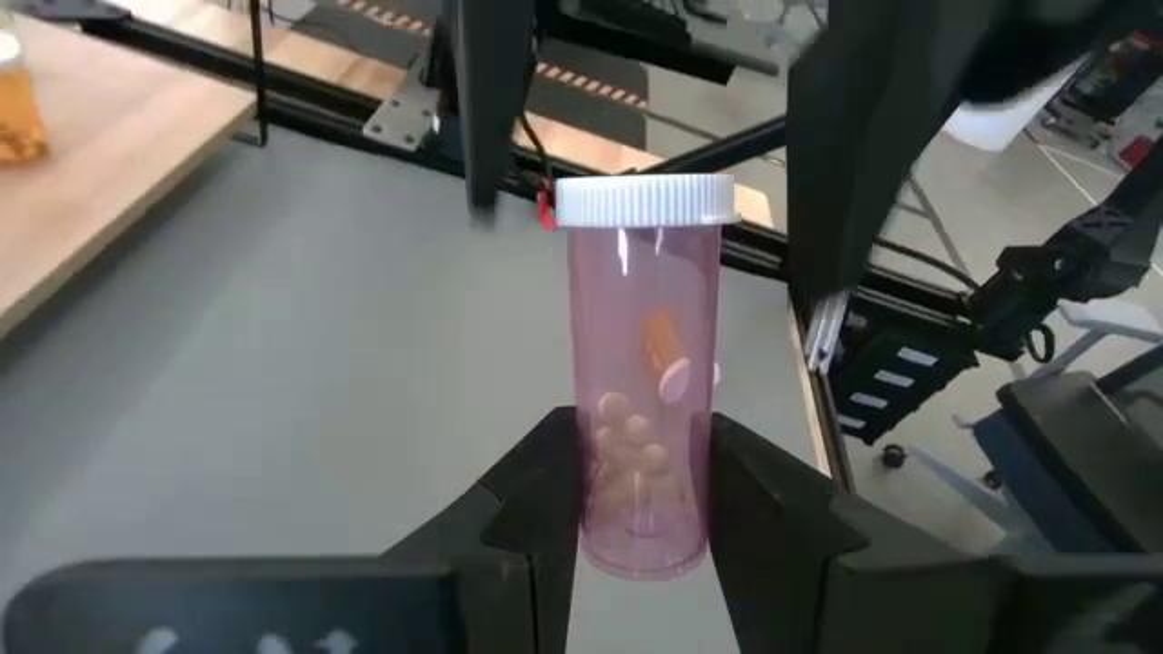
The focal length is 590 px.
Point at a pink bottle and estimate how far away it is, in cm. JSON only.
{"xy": [646, 389], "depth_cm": 9.0}
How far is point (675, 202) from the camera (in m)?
0.080
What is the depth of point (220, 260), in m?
0.416
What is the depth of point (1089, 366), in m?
1.511
